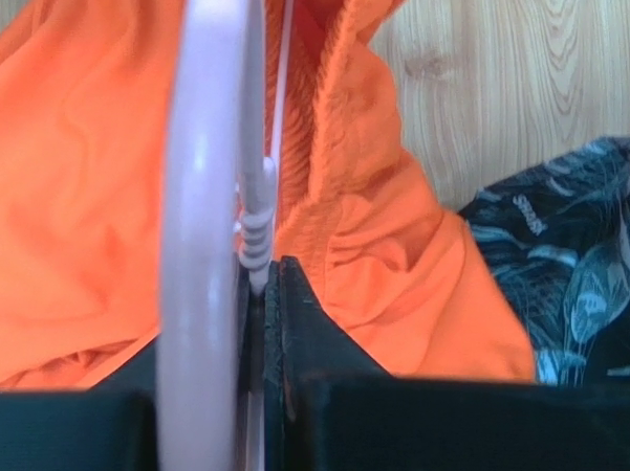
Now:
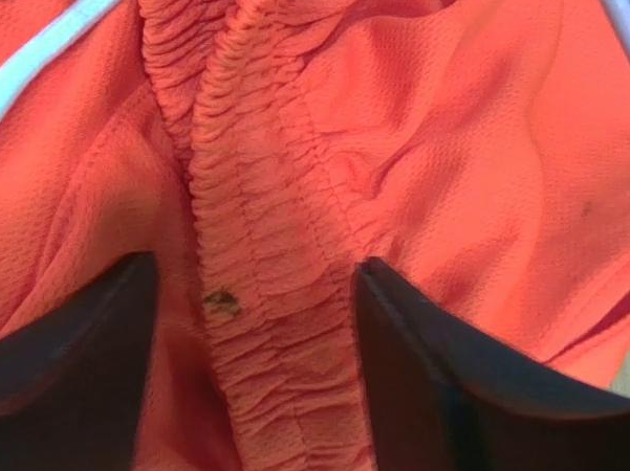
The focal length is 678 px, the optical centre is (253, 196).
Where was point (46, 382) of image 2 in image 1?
on the gripper
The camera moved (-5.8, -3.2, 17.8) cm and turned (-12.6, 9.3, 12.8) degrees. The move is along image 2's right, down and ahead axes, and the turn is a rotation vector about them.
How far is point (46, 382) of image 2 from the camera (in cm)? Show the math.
Same point in image 1: it moves with the camera, so can't triangulate
Depth ~ 8.2 cm
